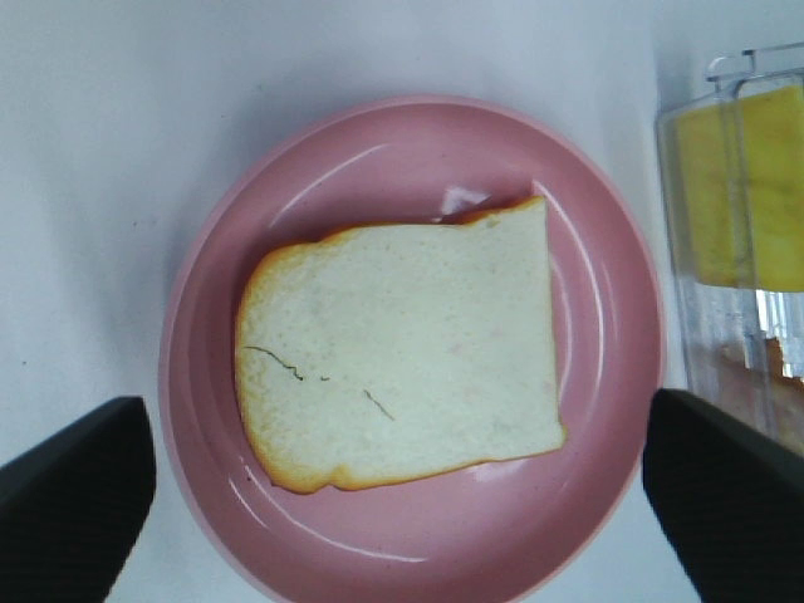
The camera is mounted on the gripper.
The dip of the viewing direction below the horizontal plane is 70°.
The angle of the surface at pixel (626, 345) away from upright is 37°.
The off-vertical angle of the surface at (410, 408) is 89°.
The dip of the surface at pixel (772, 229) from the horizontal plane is 78°.
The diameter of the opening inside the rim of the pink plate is 0.192 m.
